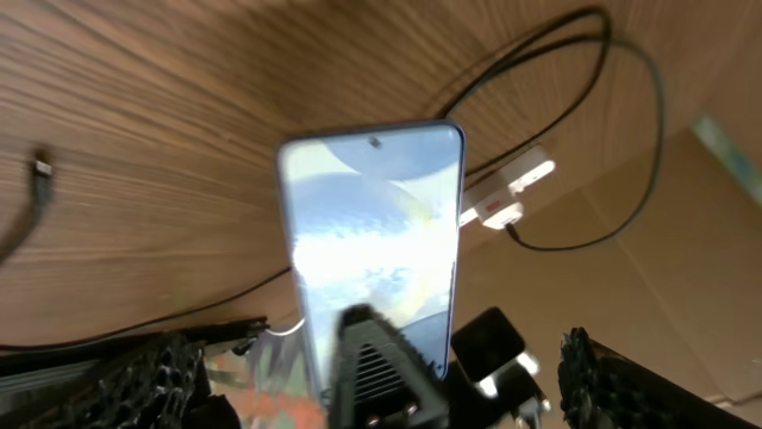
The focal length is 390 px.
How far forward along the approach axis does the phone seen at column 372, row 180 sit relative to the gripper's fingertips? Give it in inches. 2.6
